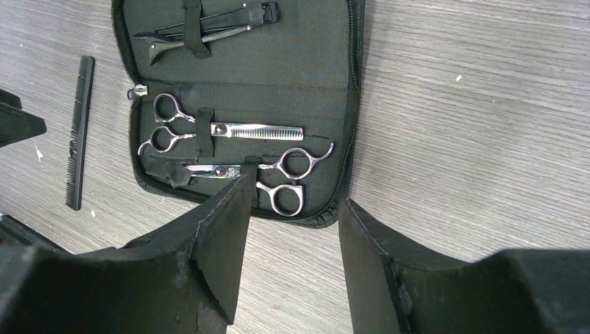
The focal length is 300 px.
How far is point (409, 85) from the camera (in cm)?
20.9
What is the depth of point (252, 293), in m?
0.271
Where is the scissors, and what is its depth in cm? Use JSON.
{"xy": [205, 170], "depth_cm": 26.5}
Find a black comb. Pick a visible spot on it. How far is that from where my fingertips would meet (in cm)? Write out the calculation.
Where the fingertips would meet: pixel (290, 202), depth ≈ 14.9 cm
Black comb: pixel (87, 62), depth ≈ 31.4 cm
Forward = object depth - fingertip depth = 31.4 - 14.9 = 16.5 cm
Right of the fingertips ≈ -21.7 cm
Down from the fingertips ≈ -12.7 cm
Straight-line distance = √(forward² + right² + down²) = √(16.5² + (-21.7)² + (-12.7)²) = 30.1 cm
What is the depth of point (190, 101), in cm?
26.6
